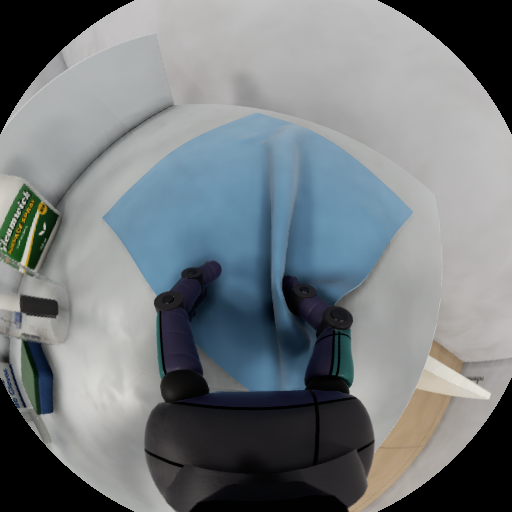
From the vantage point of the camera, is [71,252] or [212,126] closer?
[71,252]

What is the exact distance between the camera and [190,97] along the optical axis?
0.456 metres

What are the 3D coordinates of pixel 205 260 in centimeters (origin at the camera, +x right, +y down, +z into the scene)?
(-3.3, 0.3, 10.9)

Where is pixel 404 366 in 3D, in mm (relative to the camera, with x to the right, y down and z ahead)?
(112, 83, 74)

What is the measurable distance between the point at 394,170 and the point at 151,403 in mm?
347

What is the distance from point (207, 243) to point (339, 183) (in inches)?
5.04

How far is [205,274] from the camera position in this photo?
8.0 cm

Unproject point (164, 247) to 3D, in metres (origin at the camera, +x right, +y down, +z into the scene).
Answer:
(-0.067, -0.006, 0.113)

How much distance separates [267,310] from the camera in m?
0.095

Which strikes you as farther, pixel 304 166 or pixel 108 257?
pixel 304 166

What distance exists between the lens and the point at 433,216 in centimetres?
12.8

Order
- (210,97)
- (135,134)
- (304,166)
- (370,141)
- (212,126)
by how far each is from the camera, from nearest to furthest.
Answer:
1. (304,166)
2. (212,126)
3. (135,134)
4. (370,141)
5. (210,97)

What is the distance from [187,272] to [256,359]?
0.061 m

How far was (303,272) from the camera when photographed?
104mm

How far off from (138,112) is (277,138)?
0.349m

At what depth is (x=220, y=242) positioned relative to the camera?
114 millimetres

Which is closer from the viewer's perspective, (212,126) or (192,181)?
(192,181)

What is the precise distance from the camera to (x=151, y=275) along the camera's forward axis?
0.341ft

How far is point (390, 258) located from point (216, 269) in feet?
0.428

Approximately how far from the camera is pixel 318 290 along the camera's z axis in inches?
3.46

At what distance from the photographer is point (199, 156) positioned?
15.5cm

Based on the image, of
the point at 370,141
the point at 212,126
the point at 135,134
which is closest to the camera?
the point at 212,126

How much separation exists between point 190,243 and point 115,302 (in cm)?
7.9
